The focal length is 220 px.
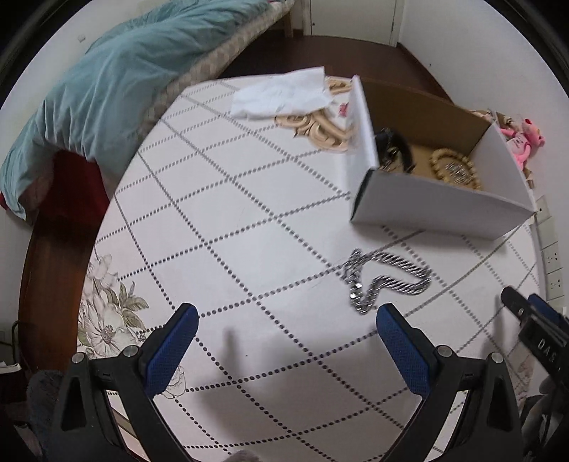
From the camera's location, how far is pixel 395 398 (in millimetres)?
121

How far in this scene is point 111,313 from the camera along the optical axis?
158 millimetres

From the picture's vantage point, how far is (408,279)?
0.156 m

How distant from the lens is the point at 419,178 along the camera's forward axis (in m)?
0.107

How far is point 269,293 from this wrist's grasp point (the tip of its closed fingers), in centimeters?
3.2

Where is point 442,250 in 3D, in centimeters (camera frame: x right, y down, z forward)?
(14.2, 0.8, 16.1)

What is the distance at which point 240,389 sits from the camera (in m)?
0.134

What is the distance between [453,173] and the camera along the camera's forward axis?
187 mm

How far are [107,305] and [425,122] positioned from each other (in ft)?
1.269

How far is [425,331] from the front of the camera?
0.139 metres

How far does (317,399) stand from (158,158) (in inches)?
11.82

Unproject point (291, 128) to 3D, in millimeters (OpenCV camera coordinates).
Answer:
(6, -127, 223)

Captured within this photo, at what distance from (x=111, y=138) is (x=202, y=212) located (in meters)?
0.194

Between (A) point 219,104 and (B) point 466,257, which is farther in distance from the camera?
(A) point 219,104

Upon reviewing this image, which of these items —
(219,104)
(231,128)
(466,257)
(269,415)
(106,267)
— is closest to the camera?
(269,415)

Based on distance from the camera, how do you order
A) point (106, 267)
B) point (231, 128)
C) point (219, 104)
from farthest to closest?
point (219, 104) > point (231, 128) > point (106, 267)

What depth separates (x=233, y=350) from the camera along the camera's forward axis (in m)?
0.146

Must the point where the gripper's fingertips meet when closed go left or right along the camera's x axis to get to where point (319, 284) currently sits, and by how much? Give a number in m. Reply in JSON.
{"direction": "right", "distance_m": 0.025}

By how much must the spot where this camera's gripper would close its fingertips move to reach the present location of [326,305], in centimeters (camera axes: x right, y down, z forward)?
(3.0, 1.3, 2.3)

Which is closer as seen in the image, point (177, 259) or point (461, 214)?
point (461, 214)

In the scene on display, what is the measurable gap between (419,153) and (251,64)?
1513 mm

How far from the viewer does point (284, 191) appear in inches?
7.57

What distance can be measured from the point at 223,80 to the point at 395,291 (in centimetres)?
39.3

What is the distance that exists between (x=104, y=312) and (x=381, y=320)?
247 mm

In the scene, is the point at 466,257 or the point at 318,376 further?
the point at 466,257

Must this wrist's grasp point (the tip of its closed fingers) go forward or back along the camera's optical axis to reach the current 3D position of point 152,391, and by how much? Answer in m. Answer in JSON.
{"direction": "back", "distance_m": 0.076}

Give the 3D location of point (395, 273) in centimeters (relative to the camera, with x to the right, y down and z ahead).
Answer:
(8.8, 2.5, 15.9)
